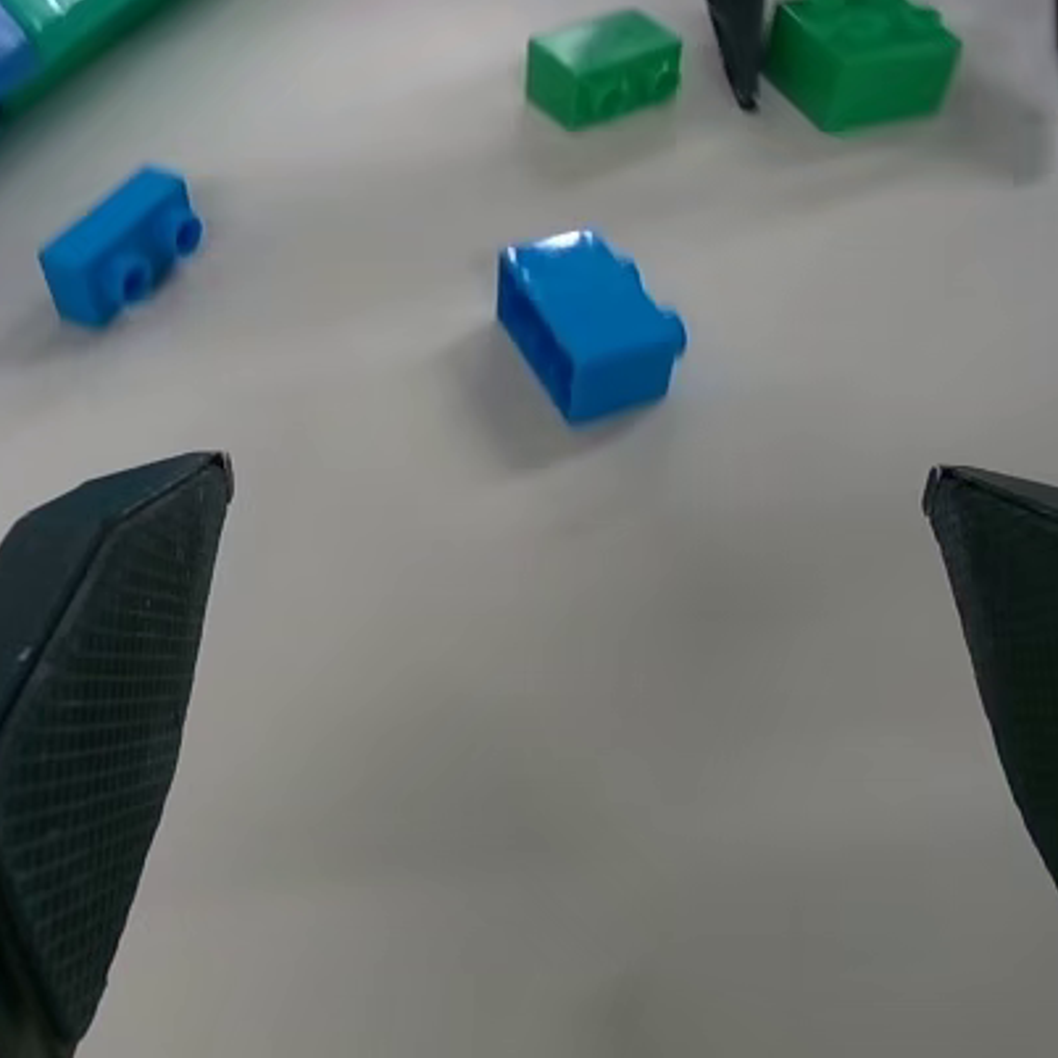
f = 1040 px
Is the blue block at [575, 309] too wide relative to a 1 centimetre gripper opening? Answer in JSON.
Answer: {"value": true}
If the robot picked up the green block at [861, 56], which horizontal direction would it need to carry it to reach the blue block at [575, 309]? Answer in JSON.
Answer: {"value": "left"}
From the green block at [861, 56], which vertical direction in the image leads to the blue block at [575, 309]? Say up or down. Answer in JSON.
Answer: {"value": "down"}
